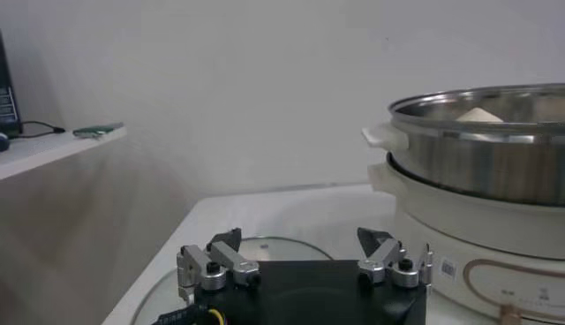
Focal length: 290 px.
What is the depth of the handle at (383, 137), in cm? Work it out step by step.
Physical size ≈ 5.1 cm
Endpoints: (365, 137), (407, 137)
Size in pixels = 407 - 365 = 42 px
Depth = focal length × physical size / size in pixels = 290 × 5.1 / 42 = 35.2 cm
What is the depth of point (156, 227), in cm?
79.1
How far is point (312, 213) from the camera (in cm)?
59.4
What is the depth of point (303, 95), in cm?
65.6
